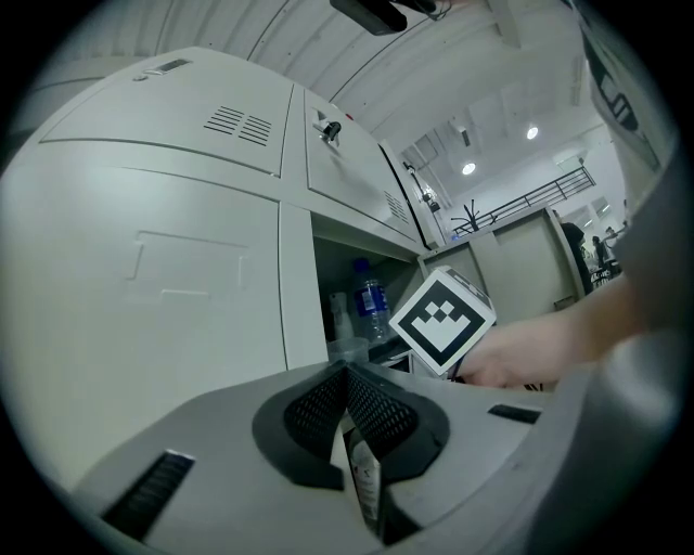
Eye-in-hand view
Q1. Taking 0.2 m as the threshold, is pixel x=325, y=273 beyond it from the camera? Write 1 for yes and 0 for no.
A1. 1

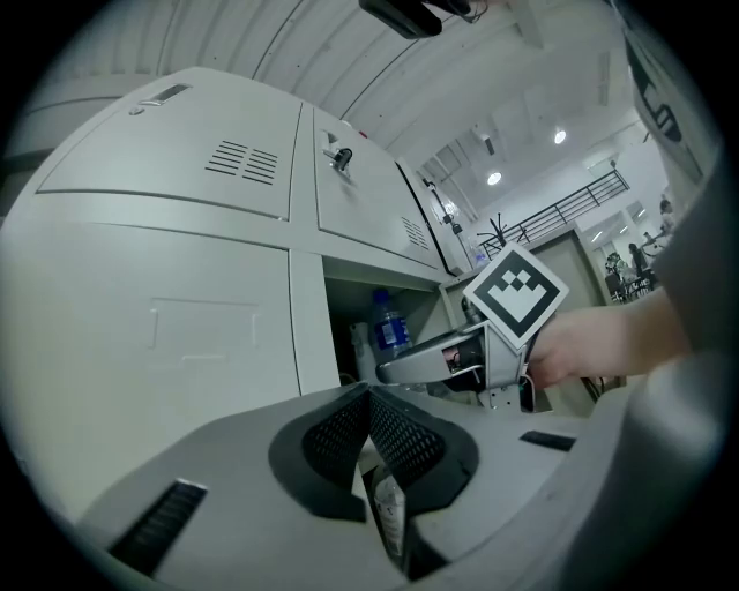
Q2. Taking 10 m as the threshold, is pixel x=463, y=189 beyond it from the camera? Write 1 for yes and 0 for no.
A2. 0

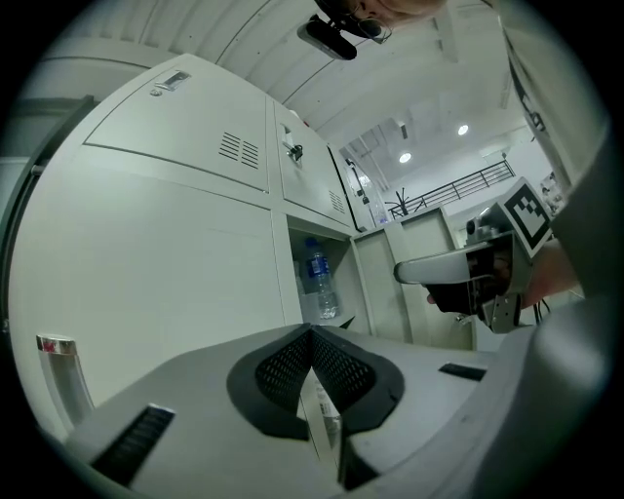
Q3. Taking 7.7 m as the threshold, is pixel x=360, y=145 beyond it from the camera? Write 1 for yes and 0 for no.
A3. 0

